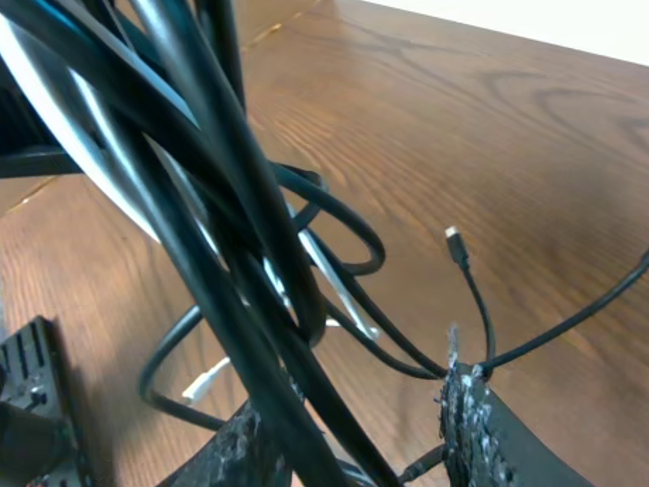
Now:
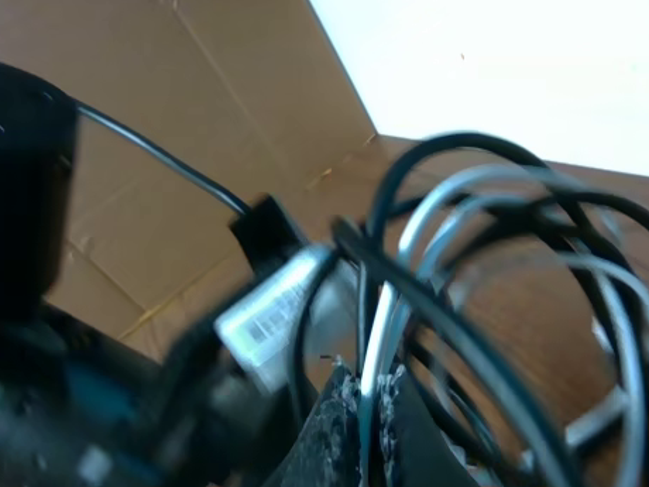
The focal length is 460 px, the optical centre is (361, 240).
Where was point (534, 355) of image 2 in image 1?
[464, 190]
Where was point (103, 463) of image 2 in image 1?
moved
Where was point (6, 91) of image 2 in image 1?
moved
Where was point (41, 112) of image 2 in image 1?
moved
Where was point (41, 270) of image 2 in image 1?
moved
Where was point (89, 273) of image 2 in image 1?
hidden
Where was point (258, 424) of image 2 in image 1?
moved
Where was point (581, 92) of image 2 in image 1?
out of view
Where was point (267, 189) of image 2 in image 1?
hidden
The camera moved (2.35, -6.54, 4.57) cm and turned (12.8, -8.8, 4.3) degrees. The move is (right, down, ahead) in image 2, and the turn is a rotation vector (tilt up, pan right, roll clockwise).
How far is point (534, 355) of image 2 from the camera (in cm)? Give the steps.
Same point in image 1: (464, 190)
Lens distortion: small
Without the rotation = (464, 190) rotated by (-12.8, 8.8, -4.3) degrees = (541, 283)
Shift in y = 283 - 355 = -72 px
Pixels from centre = 283 - 240 = 43 px
Depth = (focal length · move down - pixels from centre · move ahead) / shift = (460 · (-6.54) - 43 · 4.57) / (-72) = (-3008.4 - 196.51) / (-72) = -3204.91 / (-72) = 44.5 cm
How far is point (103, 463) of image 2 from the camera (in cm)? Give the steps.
Same point in image 1: it moved, so can't triangulate
Depth ≈ 13.3 cm
